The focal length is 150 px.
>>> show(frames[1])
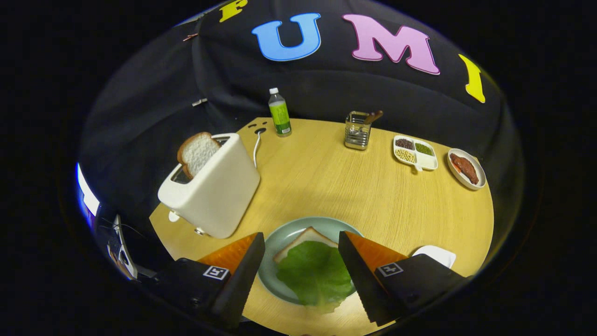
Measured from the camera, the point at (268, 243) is 24.6 centimeters away.
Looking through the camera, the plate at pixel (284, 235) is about 26.4 centimeters away.
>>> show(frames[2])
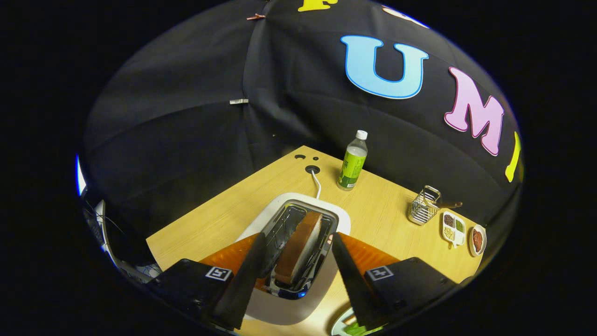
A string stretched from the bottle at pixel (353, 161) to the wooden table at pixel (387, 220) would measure 22.8 centimeters.
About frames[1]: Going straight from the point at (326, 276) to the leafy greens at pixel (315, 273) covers 2.0 centimeters.
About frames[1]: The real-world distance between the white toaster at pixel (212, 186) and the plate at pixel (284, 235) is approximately 16.7 centimeters.
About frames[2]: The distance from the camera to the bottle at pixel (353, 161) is 42.4 centimeters.
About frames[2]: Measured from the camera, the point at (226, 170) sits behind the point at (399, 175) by 21.8 centimeters.
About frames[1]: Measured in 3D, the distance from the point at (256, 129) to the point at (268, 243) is 61.0 centimeters.
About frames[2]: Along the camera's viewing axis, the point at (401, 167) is 53.4 centimeters out.
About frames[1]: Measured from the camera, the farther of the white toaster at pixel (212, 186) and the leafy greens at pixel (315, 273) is the white toaster.
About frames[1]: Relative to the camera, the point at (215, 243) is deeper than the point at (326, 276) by 9.1 centimeters.
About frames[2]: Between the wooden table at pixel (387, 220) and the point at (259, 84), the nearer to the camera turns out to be the wooden table at pixel (387, 220).
